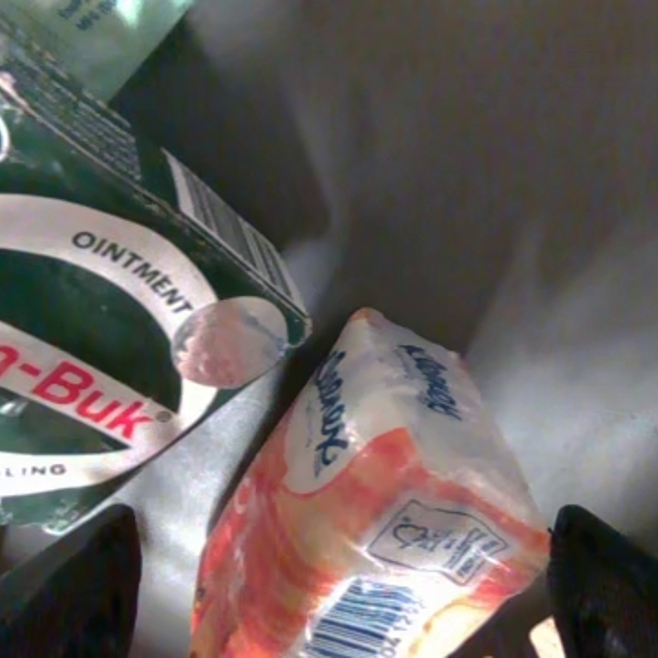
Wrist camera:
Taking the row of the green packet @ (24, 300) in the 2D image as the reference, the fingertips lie below it.
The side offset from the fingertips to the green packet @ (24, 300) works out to 3.8 cm left.
